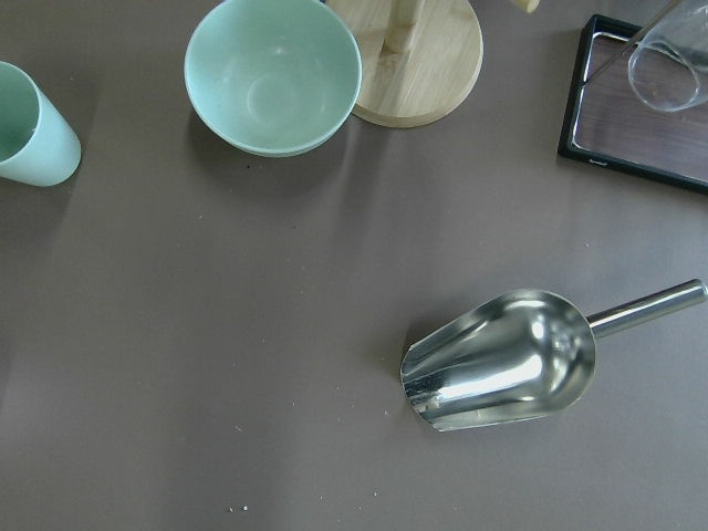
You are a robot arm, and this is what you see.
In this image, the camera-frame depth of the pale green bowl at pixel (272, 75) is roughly 17.6 in.
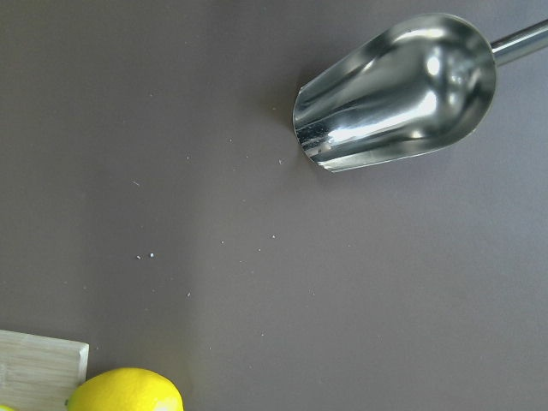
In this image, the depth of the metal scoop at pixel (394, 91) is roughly 11.9 in.
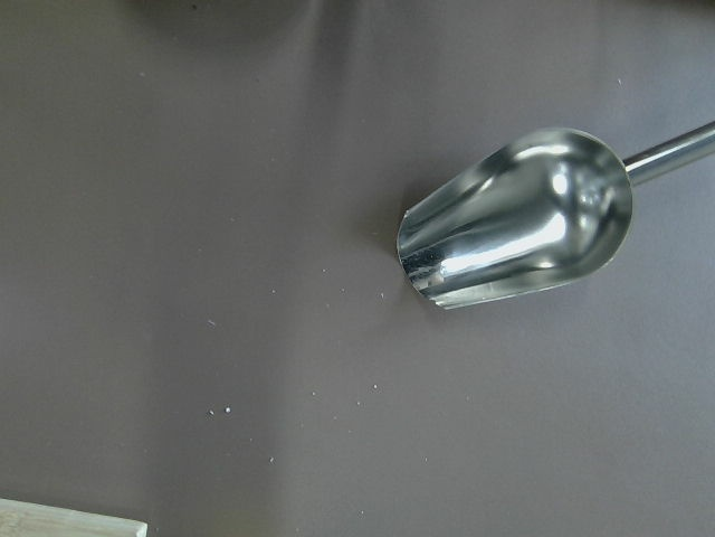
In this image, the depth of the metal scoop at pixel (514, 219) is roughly 13.3 in.
